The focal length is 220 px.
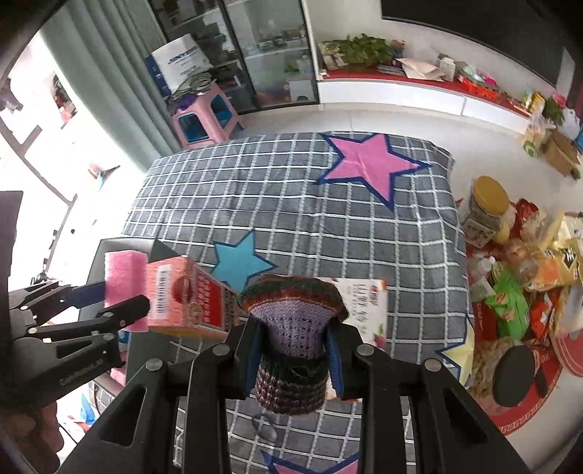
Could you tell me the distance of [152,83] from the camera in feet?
2.846

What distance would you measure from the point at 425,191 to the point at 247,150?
0.397 m

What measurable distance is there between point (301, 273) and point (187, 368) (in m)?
0.284

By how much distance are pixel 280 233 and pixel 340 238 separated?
102mm

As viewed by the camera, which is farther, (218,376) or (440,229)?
(440,229)

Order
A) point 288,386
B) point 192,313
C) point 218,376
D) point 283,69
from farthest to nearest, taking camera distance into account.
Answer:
1. point 283,69
2. point 192,313
3. point 288,386
4. point 218,376

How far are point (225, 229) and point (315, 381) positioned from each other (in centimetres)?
36.0

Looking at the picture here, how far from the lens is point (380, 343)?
0.228 m

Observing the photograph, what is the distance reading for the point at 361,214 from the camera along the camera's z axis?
0.372 m

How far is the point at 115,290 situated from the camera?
14.5 centimetres

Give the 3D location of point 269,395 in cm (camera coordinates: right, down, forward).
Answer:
(-1.2, 6.9, 9.0)

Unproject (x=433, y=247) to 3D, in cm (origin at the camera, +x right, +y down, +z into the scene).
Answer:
(22.4, -0.3, 31.2)

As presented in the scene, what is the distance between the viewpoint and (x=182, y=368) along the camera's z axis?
0.068 metres

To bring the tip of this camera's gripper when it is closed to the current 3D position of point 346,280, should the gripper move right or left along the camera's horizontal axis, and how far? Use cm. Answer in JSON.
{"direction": "right", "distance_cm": 6.3}

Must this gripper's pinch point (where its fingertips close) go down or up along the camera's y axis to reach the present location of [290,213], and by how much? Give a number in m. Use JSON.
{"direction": "up", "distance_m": 0.099}

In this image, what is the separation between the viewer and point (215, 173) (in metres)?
0.483

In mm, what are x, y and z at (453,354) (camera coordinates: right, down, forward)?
(224, 147, 231)

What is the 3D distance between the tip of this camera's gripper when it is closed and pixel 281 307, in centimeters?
3.7

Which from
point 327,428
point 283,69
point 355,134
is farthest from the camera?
point 283,69

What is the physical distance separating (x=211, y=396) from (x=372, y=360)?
5.5 centimetres

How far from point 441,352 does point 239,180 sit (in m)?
0.489

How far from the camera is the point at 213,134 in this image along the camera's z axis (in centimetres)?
121.3

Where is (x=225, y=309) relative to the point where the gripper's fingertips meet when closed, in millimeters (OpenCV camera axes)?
(-95, 45, 160)

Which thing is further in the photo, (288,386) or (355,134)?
(355,134)

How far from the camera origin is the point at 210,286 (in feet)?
0.858

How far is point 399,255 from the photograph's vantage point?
1.083ft

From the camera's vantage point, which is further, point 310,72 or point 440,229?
point 310,72
